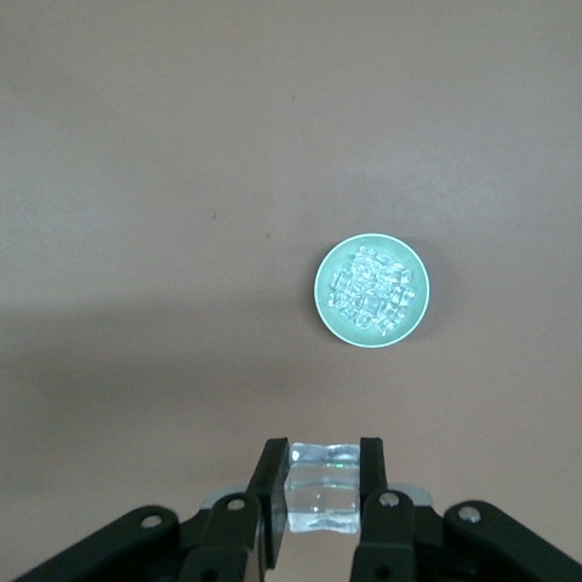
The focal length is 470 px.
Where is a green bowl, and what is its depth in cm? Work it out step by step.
Position in the image: (340, 324)
Edge pixels: (314, 291), (428, 291)
Size in pixels = 428 - 314 = 114 px
Physical size: about 13.6 cm
Depth = focal length * physical size / size in pixels = 470 * 13.6 / 114 = 56.1 cm
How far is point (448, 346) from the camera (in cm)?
61.1
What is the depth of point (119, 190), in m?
0.58
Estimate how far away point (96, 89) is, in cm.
57.0
